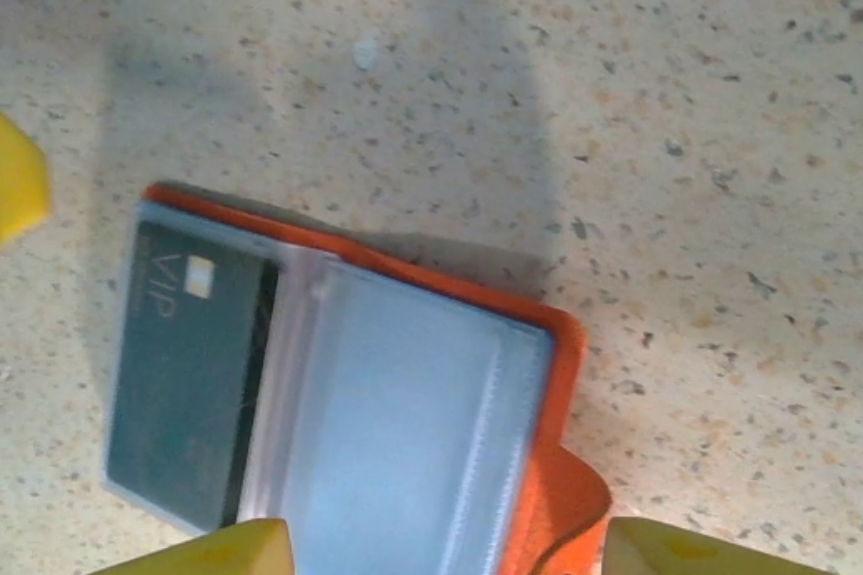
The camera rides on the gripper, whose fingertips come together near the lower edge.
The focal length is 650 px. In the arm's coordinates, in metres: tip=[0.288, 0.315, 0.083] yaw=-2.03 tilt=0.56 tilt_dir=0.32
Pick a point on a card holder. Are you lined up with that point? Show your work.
Card holder: pixel (399, 440)
Where the gripper would land: (547, 448)
Gap right in the picture ≈ -0.037 m
Gap up in the picture ≈ -0.003 m
Picture right, in the arm's axes = (cos(yaw), sin(yaw)) = (cos(-2.03), sin(-2.03)) = (-0.443, -0.896)
Picture up, in the arm's axes = (-sin(yaw), cos(yaw)) = (0.896, -0.443)
Move = gap right × picture right + gap up × picture up = -0.037 × (-0.443, -0.896) + (-0.003) × (0.896, -0.443) = (0.014, 0.034) m
New position = tip + move = (0.288, 0.315) + (0.014, 0.034) = (0.302, 0.349) m
Distance to move = √(0.014² + 0.034²) = 0.037 m
Lined up (within 0.02 m)? 0.037 ≥ 0.02, so no
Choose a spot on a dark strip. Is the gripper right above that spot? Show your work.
Dark strip: pixel (270, 274)
Where the gripper would land: (547, 448)
Gap right in the picture ≈ -0.076 m
Gap up in the picture ≈ 0.038 m
Picture right, in the arm's axes = (cos(yaw), sin(yaw)) = (cos(-2.03), sin(-2.03)) = (-0.443, -0.896)
Picture up, in the arm's axes = (-sin(yaw), cos(yaw)) = (0.896, -0.443)
Move = gap right × picture right + gap up × picture up = -0.076 × (-0.443, -0.896) + 0.038 × (0.896, -0.443) = (0.068, 0.051) m
New position = tip + move = (0.288, 0.315) + (0.068, 0.051) = (0.356, 0.366) m
Distance to move = √(0.068² + 0.051²) = 0.085 m
Lined up (within 0.02 m)? 0.085 ≥ 0.02, so no
